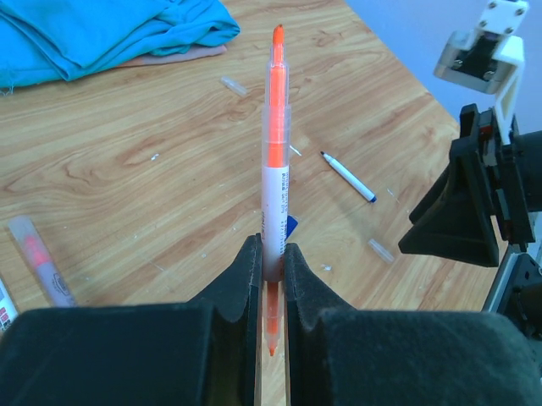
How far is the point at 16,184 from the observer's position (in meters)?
0.242

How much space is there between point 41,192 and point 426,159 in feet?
1.579

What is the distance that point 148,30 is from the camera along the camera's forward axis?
0.330m

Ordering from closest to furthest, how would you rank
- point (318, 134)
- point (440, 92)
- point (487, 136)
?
point (487, 136)
point (318, 134)
point (440, 92)

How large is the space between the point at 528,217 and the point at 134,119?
0.329 m

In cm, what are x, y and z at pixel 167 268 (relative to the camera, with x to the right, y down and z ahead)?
(-8.6, 5.0, 26.2)

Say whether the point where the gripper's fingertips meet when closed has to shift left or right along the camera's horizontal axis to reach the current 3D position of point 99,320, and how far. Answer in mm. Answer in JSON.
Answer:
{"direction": "left", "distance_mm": 18}

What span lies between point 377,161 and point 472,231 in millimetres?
211

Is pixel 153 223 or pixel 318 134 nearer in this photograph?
pixel 153 223

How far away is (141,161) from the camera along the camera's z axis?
29.5 cm

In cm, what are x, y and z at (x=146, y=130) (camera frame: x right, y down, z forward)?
(-12.2, -7.1, 31.1)

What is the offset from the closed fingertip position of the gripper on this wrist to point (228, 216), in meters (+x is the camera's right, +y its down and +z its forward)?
(-0.044, -0.009, 0.157)

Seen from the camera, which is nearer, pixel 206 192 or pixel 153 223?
pixel 153 223

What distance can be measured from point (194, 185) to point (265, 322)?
7.73 inches

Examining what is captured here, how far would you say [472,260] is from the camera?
0.853ft

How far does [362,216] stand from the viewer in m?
0.382

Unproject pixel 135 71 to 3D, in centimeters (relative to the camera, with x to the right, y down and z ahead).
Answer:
(-14.6, -13.9, 33.8)

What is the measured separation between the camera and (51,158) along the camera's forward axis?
0.261m

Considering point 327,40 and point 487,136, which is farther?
point 327,40

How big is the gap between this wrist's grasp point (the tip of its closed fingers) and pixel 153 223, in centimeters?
16.0

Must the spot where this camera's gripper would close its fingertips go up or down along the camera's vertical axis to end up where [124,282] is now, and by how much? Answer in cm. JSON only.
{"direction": "down", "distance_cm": 3.8}

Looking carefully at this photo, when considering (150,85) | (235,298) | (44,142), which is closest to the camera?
(235,298)

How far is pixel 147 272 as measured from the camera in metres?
0.254

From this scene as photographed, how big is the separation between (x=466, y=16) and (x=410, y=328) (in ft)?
2.314

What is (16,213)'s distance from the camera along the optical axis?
0.767 feet

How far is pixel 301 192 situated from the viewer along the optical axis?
0.360 metres

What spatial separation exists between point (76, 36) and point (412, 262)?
40.9 cm
